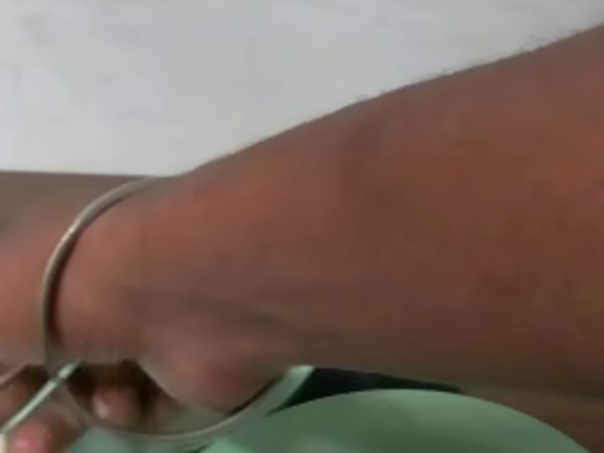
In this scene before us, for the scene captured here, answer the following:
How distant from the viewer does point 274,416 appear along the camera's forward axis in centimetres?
31.1

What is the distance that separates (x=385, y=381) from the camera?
1.175 feet

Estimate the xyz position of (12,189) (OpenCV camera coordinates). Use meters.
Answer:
(-0.225, -0.027, 0.613)

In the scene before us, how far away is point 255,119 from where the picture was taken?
22.90 inches

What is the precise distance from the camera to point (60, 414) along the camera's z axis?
9.90 inches

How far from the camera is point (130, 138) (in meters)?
0.60

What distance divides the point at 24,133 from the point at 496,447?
17.75 inches

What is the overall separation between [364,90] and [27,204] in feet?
0.88

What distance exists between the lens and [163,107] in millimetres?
584

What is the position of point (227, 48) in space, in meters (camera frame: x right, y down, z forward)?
(-0.052, -0.125, 0.560)

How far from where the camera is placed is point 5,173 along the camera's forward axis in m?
0.62

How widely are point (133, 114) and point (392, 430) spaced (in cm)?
36.4

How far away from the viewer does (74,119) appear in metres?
0.59

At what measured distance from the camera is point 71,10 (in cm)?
55.9

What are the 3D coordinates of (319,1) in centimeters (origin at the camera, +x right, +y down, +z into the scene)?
(1.3, -15.4, 54.1)
